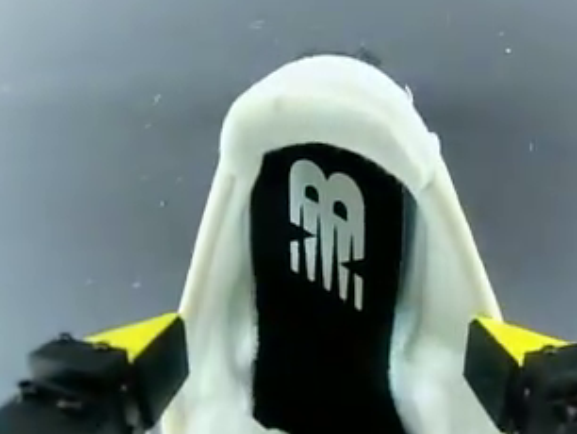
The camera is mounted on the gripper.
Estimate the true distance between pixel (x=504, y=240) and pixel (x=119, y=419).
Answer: Just about 18.3 cm.
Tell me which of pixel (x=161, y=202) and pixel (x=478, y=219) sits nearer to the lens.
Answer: Pixel (x=478, y=219), it seems.
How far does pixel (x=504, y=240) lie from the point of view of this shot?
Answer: Its depth is about 17.9 cm.
